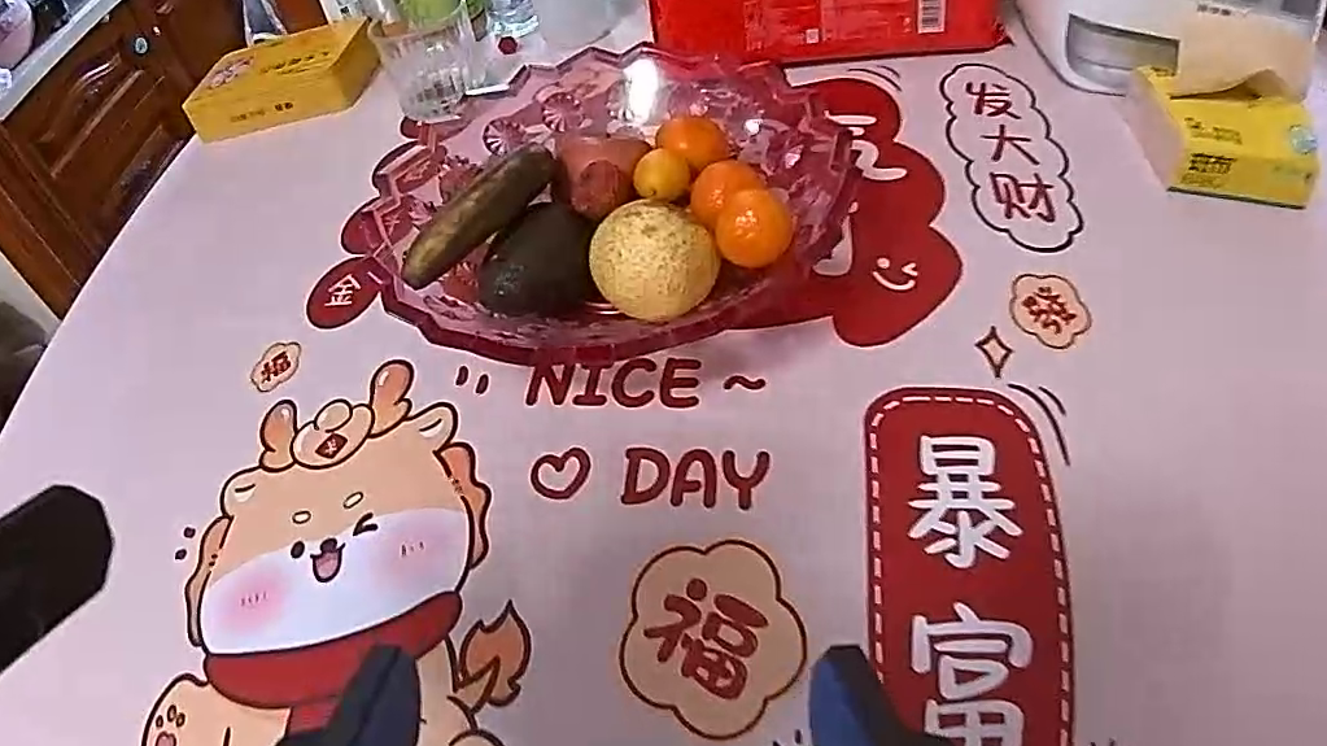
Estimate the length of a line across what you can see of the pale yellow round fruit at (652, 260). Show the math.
Real size ≈ 5.9 cm
Opposite edges: (610, 303), (693, 220)
Size in the image = √((693 − 610)² + (303 − 220)²) = 117 px
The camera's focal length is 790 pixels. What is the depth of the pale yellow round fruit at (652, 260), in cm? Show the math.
Distance from the camera = focal length × real size / size in the image = 790 × 5.9 / 117 = 39.8 cm
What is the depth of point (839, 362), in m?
0.404
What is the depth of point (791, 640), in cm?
33.1
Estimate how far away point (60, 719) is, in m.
0.363
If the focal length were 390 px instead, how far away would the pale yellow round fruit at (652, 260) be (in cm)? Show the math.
Distance from the camera = focal length × real size / size in the image = 390 × 5.9 / 117 = 19.7 cm
